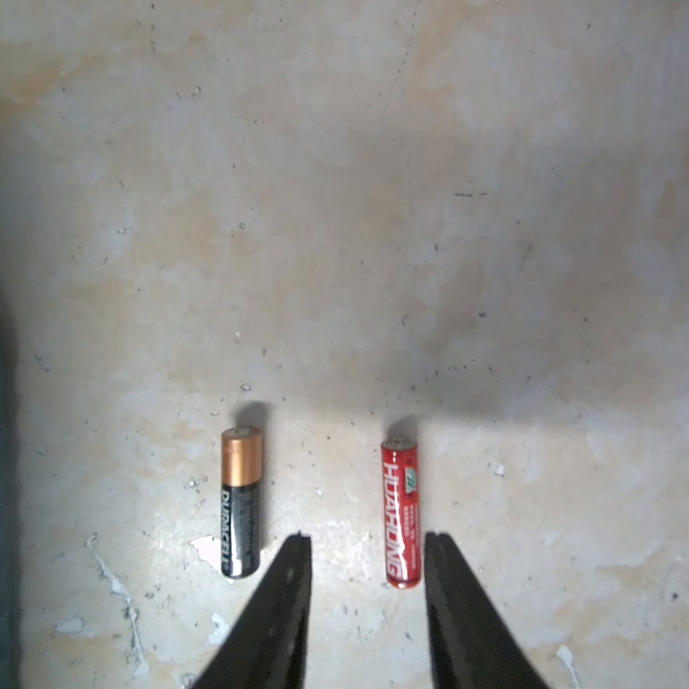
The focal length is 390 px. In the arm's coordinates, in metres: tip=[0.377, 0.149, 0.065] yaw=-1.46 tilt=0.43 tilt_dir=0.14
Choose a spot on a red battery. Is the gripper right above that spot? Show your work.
Red battery: at (398, 448)
Where the gripper would land: (363, 479)
Offset right in the picture ≈ 0.013 m
Offset up in the picture ≈ 0.014 m
Picture right, in the arm's axes = (cos(yaw), sin(yaw)) = (cos(-1.46), sin(-1.46)) = (0.111, -0.994)
Picture up, in the arm's axes = (-sin(yaw), cos(yaw)) = (0.994, 0.111)
Move = offset right · picture right + offset up · picture up = 0.013 · (0.111, -0.994) + 0.014 · (0.994, 0.111) = (0.015, -0.011) m
Target = tip + move = (0.377, 0.149) + (0.015, -0.011) = (0.392, 0.138) m
Length of the move = √(0.015² + (-0.011)²) = 0.019 m
Lined up (within 0.02 m)? 0.019 < 0.02, so yes
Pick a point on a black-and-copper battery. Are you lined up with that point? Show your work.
Black-and-copper battery: at (242, 441)
Where the gripper would land: (363, 479)
Offset right in the picture ≈ -0.042 m
Offset up in the picture ≈ 0.017 m
Picture right, in the arm's axes = (cos(yaw), sin(yaw)) = (cos(-1.46), sin(-1.46)) = (0.111, -0.994)
Picture up, in the arm's axes = (-sin(yaw), cos(yaw)) = (0.994, 0.111)
Move = offset right · picture right + offset up · picture up = -0.042 · (0.111, -0.994) + 0.017 · (0.994, 0.111) = (0.012, 0.044) m
Target = tip + move = (0.377, 0.149) + (0.012, 0.044) = (0.389, 0.193) m
Length of the move = √(0.012² + 0.044²) = 0.046 m
Lined up (within 0.02 m)? 0.046 ≥ 0.02, so no
